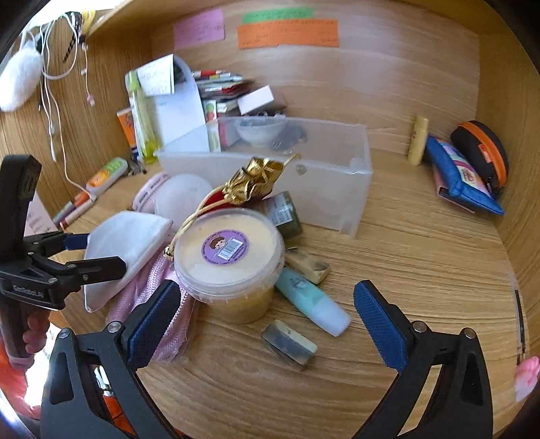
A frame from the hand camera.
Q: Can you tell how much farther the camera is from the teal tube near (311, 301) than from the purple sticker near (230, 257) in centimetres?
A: 2.9 cm
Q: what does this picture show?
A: a wooden surface cluttered with small items, including a round lidded jar with a gold ribbon by it and a clear plastic bin, with black gripper fingers in the foreground.
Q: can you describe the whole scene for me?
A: a pile of mixed items, including a jar with a purple label and a pale teal tube, sits on a wood-grain surface in front of a translucent plastic bin. behind it are pens, papers and a wooden back panel with colourful paper notes, and a blue packet and a black and orange pouch lie on the right. black gripper parts reach in from the bottom, and a hand is partly visible at the left edge.
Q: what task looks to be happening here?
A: it looks like someone is picking up or sorting the small items on the table.
